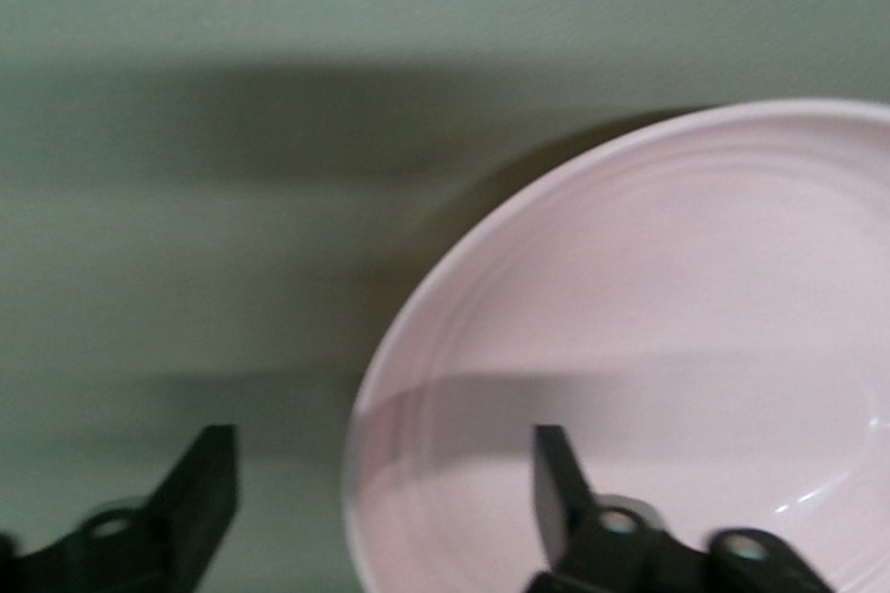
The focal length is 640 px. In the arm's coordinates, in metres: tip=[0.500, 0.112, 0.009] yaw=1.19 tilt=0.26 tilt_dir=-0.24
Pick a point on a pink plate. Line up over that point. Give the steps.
Pink plate: at (711, 295)
Where the gripper would land: (384, 450)
Gap right in the picture ≈ 0.088 m
Gap up in the picture ≈ 0.034 m
Picture right, in the arm's axes = (cos(yaw), sin(yaw)) = (cos(1.19), sin(1.19)) = (0.372, 0.928)
Picture up, in the arm's axes = (-sin(yaw), cos(yaw)) = (-0.928, 0.372)
Move = gap right * picture right + gap up * picture up = 0.088 * (0.372, 0.928) + 0.034 * (-0.928, 0.372) = (0.001, 0.094) m
New position = tip + move = (0.500, 0.112) + (0.001, 0.094) = (0.501, 0.206) m
Distance to move = sqrt(0.001^2 + 0.094^2) = 0.094 m
Lined up to begin with (within 0.02 m)? 0.094 >= 0.02, so no
